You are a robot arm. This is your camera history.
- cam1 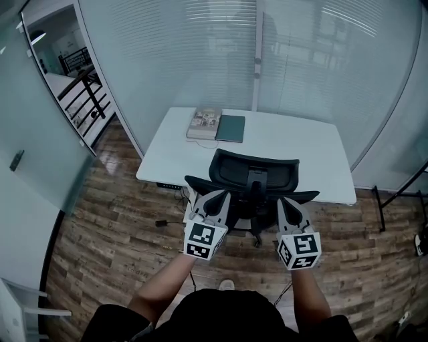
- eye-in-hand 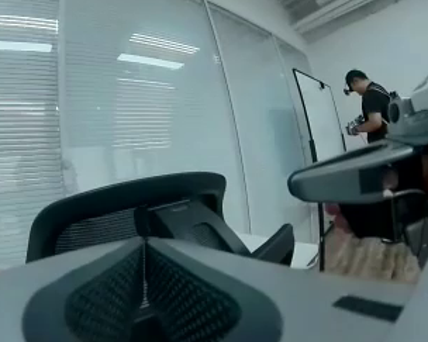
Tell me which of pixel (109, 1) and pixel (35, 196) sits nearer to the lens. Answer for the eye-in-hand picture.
Pixel (35, 196)
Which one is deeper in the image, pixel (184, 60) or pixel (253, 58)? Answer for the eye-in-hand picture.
Pixel (253, 58)
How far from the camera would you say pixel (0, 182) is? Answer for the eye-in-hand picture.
Roughly 0.502 m
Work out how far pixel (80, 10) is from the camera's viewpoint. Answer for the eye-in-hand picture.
Roughly 0.710 m
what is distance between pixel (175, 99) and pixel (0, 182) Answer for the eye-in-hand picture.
Roughly 0.932 m
